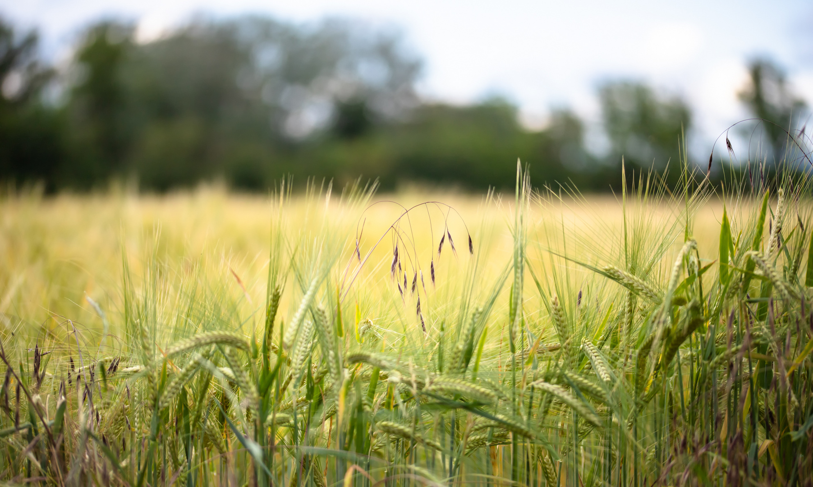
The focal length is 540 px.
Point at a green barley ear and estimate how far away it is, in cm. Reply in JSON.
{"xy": [328, 343], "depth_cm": 49.8}
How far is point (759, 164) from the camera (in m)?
0.654
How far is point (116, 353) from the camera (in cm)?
65.4
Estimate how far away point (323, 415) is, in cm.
58.7
